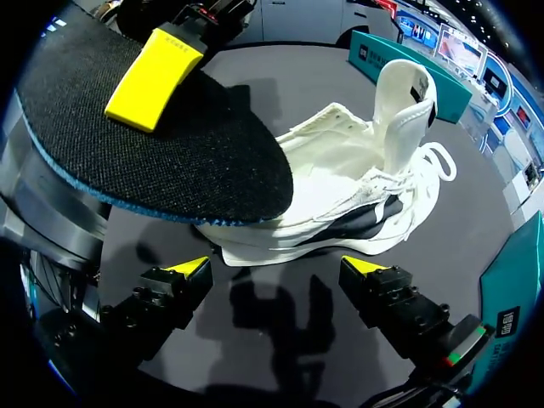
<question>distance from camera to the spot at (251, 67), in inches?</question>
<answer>17.9</answer>
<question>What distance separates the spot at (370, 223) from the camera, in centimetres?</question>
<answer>12.5</answer>
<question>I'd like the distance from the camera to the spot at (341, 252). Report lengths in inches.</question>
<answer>7.0</answer>
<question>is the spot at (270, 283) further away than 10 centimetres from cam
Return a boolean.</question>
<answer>True</answer>
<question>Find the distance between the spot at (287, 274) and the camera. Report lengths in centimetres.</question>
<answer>16.9</answer>
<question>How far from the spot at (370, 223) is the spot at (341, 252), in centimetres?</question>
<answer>6.6</answer>
